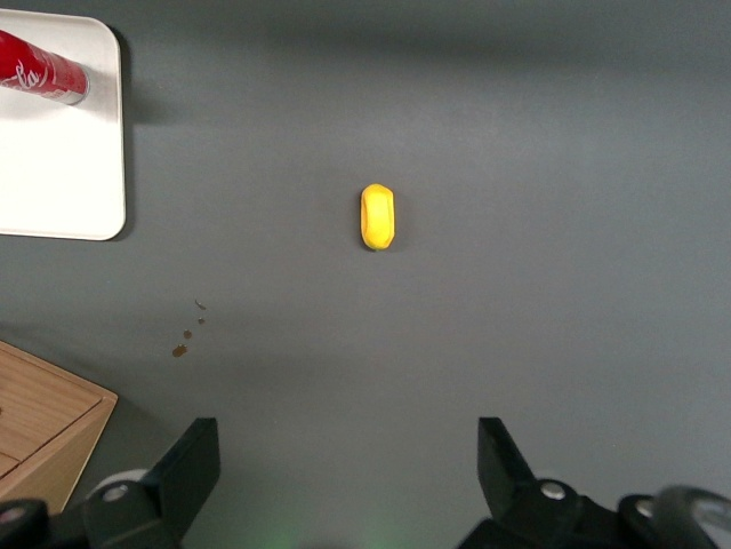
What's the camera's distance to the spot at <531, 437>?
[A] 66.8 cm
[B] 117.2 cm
[A] 66.8 cm
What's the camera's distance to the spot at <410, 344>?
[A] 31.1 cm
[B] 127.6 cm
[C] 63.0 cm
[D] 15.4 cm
[C] 63.0 cm
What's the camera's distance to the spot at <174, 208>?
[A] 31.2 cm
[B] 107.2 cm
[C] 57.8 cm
[C] 57.8 cm
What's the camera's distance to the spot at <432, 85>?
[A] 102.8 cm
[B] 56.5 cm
[B] 56.5 cm
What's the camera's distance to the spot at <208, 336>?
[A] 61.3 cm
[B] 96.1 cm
[A] 61.3 cm
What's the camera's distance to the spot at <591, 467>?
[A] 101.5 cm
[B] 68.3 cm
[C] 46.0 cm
[B] 68.3 cm
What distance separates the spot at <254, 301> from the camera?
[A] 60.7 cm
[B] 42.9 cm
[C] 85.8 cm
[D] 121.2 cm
[A] 60.7 cm
